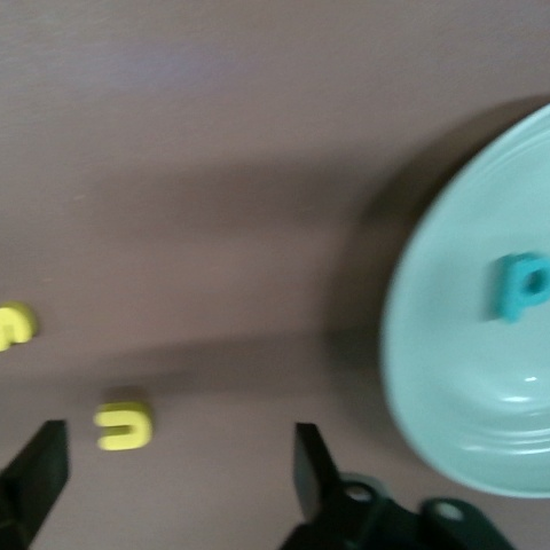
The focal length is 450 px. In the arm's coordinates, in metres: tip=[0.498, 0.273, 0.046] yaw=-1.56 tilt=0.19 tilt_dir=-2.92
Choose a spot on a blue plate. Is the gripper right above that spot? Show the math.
Blue plate: at (481, 378)
Spot straight below the gripper: (185, 365)
Gap right in the picture ≈ 0.148 m
Gap up in the picture ≈ -0.010 m
Picture right, in the arm's axes = (cos(yaw), sin(yaw)) = (cos(-1.56), sin(-1.56)) = (0.011, -1.000)
Picture up, in the arm's axes = (-sin(yaw), cos(yaw)) = (1.000, 0.011)
Move = gap right × picture right + gap up × picture up = 0.148 × (0.011, -1.000) + (-0.010) × (1.000, 0.011) = (-0.008, -0.148) m
Goal = tip + move = (0.498, 0.273) + (-0.008, -0.148) = (0.490, 0.125) m
Distance to move = √((-0.008)² + (-0.148)²) = 0.148 m
Lined up (within 0.02 m)? 0.148 ≥ 0.02, so no
